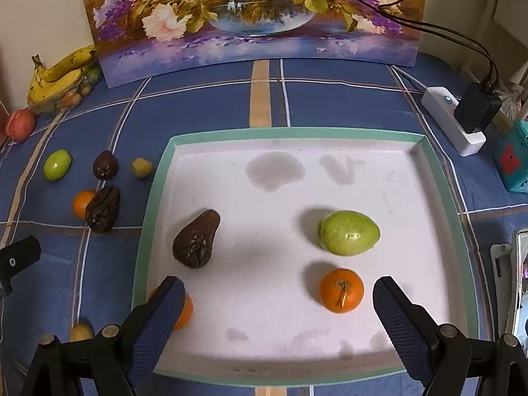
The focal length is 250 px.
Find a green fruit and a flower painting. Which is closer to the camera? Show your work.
Green fruit: pixel (345, 232), depth ≈ 18.8 cm
Flower painting: pixel (245, 2), depth ≈ 28.5 cm
Comparison: 18.8 < 28.5
Closer: green fruit
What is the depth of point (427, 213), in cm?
23.0
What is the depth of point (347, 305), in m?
0.17
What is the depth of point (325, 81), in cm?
33.1
